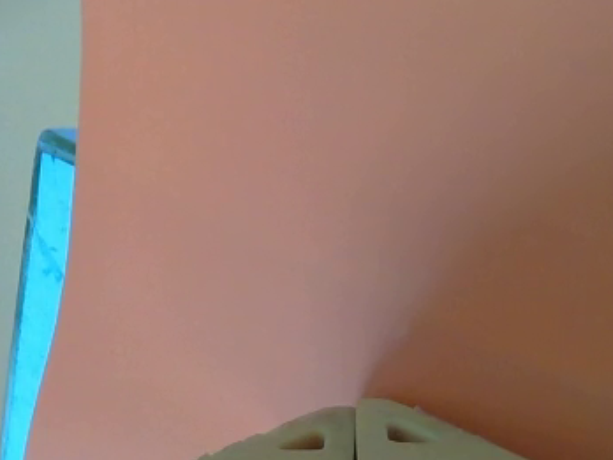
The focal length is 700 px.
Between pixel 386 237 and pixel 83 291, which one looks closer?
pixel 386 237

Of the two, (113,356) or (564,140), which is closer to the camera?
(564,140)

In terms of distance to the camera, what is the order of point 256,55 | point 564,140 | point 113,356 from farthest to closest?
point 113,356 > point 256,55 > point 564,140

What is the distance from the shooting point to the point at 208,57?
0.102 meters

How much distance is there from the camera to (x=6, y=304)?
272mm

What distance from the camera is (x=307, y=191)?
9.8 centimetres

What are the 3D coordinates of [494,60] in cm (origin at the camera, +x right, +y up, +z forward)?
(2.2, 2.0, 8.0)

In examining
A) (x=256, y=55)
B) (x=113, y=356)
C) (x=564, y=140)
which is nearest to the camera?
(x=564, y=140)

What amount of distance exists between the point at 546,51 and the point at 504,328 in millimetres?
34

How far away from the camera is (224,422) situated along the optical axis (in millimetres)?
114

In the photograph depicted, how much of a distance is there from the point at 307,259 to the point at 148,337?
0.115 feet

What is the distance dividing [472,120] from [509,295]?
22 millimetres

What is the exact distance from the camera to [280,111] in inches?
3.86

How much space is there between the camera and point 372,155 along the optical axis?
0.301 ft

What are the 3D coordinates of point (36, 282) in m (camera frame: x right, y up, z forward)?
(-0.051, -0.010, 0.137)

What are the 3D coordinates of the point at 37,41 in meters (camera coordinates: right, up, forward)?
(-0.093, 0.066, 0.243)

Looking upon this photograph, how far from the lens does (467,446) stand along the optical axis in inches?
3.08

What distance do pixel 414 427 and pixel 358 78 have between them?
0.045 meters

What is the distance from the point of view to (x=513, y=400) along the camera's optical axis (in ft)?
0.285

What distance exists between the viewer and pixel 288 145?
0.322 ft

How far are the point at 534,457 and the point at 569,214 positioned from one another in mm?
31

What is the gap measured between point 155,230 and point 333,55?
0.139 ft

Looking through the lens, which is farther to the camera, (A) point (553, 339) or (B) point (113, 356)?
(B) point (113, 356)
